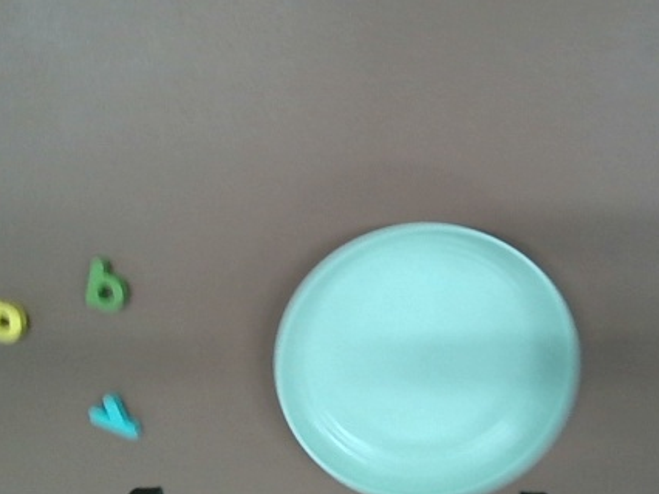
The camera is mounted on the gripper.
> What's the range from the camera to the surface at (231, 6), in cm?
37.5 cm
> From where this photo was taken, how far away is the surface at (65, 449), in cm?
44.6 cm
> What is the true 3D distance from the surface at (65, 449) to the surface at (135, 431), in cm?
5.8 cm
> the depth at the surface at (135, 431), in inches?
17.1 in
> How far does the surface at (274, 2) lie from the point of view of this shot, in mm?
372 mm
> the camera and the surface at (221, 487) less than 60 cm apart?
yes
